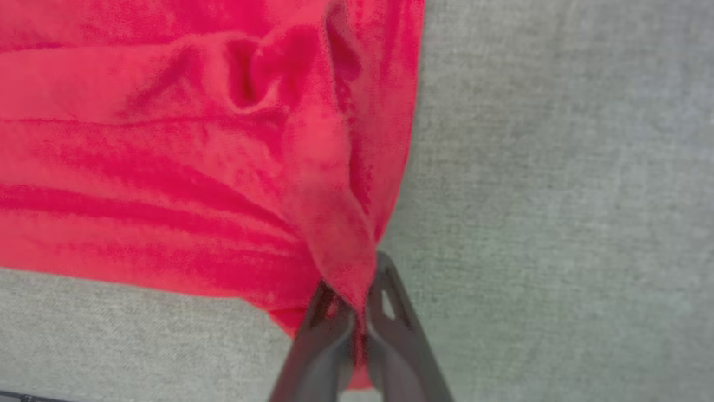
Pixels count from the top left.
Q: What's the camera depth reading for the garment at [61, 150]? Roughly is fine. Answer not visible if you can't see it.
A: 11 cm
Q: Tell me how far into the scene the spot at pixel [170, 184] sits, measured from the camera. Roughly is fine.
A: 11 cm
Q: I'd like the distance from the camera to the spot at pixel [224, 372]. Roughly is fine.
A: 13 cm
